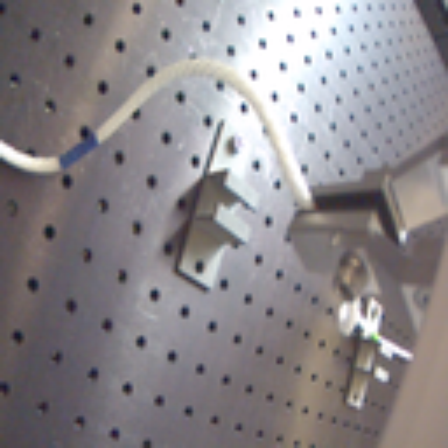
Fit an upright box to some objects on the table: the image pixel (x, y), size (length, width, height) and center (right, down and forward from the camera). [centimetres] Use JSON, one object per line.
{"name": "gray metal bracket", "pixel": [215, 225], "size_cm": [8.4, 3.1, 2.9], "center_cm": [0.1, -0.9, 24.9]}

